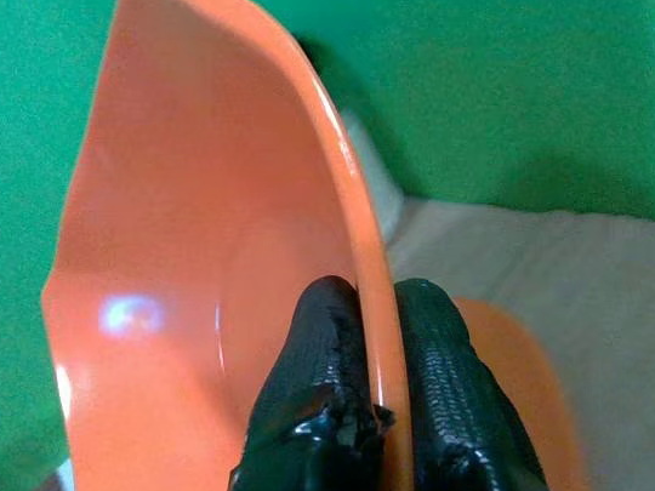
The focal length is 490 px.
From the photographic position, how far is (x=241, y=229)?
0.168m

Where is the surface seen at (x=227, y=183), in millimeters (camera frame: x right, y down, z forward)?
(-32, -20, 158)

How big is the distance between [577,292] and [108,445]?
240 mm

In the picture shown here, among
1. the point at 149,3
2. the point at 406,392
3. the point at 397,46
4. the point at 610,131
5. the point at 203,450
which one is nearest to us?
the point at 406,392

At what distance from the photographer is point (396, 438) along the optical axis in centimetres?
6.2

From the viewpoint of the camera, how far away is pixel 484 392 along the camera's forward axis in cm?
6.4

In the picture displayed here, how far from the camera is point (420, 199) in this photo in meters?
0.374

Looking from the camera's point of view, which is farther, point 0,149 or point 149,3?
point 0,149

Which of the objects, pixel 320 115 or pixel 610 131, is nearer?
pixel 320 115

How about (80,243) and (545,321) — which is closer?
(80,243)

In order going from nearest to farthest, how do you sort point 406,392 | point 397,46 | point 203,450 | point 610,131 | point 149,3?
point 406,392, point 149,3, point 203,450, point 610,131, point 397,46

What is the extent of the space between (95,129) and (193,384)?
103 millimetres

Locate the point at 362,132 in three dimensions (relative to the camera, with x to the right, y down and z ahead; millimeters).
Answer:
(25, -81, 355)

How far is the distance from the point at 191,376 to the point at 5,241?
0.219 meters

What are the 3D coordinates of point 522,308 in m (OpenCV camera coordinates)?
(0.110, 0.036, 0.275)

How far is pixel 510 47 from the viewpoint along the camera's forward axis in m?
0.235

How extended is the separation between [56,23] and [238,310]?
260mm

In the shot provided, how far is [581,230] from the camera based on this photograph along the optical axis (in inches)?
11.26

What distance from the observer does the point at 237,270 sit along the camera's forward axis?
0.178m

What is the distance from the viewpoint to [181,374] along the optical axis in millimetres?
199

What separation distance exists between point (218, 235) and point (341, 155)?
11.3 cm

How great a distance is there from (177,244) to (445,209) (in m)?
0.224

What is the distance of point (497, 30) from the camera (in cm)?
23.4
